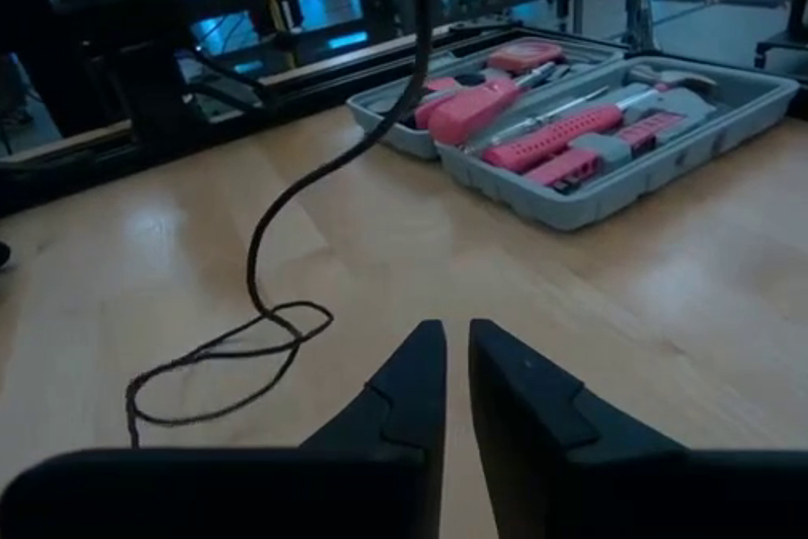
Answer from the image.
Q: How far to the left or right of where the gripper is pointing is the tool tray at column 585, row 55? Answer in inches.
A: right: 5.5
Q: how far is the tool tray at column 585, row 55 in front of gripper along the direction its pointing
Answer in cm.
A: 37.0
